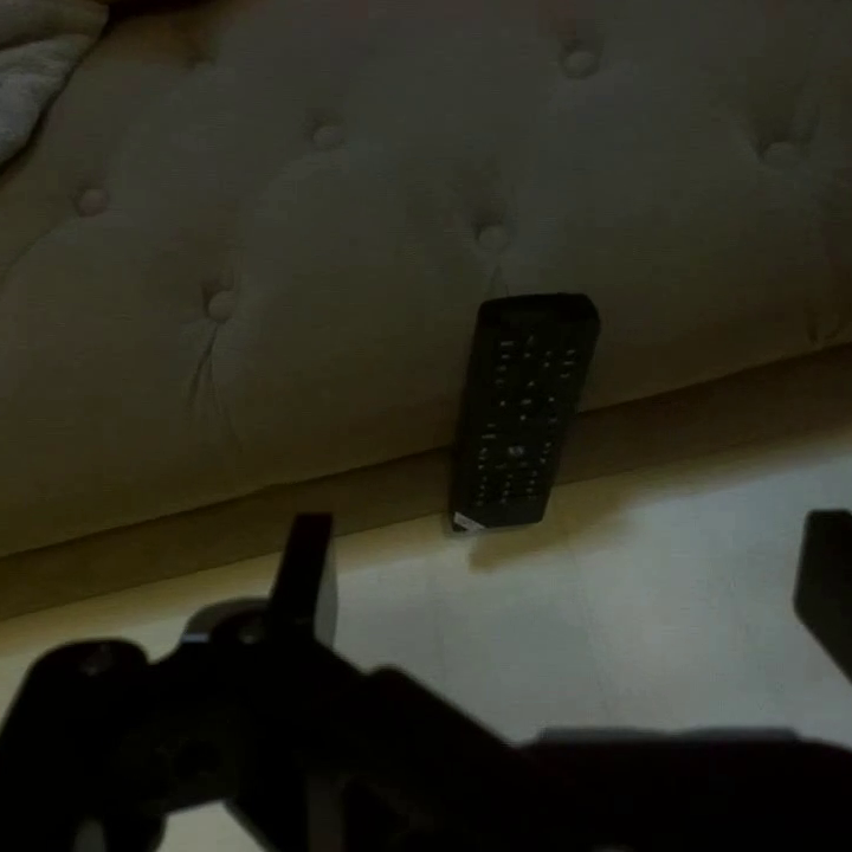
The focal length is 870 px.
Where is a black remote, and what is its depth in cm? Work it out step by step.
Pixel: (524, 415)
Edge pixels: (460, 401), (570, 423)
Span in the image = √((570 - 460)² + (423 - 401)²) = 112 px
Real span ≈ 5.5 cm
Distance = focal length × real span / span in the image = 870 × 5.5 / 112 = 42.7 cm
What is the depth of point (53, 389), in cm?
48.6
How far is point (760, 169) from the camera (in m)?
0.449
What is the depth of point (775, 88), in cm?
46.6
